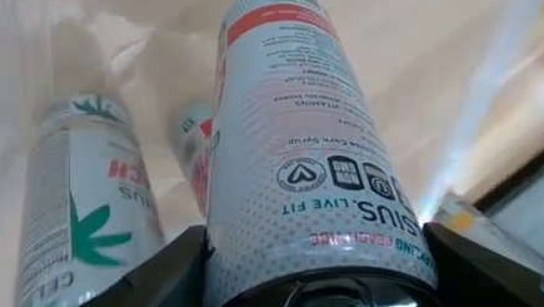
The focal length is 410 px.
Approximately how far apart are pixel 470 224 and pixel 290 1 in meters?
0.336

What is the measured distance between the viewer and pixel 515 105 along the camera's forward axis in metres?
0.420

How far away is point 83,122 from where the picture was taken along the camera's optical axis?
188mm

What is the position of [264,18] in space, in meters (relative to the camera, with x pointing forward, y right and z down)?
(0.161, -0.003, -0.052)

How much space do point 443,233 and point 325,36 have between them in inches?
3.53

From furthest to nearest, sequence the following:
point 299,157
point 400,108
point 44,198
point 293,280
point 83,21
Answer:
point 400,108 > point 83,21 > point 44,198 > point 299,157 > point 293,280

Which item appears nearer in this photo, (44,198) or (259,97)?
(259,97)

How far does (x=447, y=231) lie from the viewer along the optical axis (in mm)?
100

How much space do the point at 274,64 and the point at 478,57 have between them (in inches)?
11.62

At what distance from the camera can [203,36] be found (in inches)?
9.86

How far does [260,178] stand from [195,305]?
0.032 metres

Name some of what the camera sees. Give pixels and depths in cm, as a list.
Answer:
- white-and-red soda can [304, 171]: 9.4 cm

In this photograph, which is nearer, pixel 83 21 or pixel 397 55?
pixel 83 21

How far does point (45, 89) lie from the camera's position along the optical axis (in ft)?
0.748

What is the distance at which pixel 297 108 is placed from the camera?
11.3 centimetres

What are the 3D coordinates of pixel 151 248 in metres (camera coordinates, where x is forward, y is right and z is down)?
(0.138, -0.041, 0.033)

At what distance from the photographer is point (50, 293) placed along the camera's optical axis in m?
0.118

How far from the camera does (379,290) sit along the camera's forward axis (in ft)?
0.270
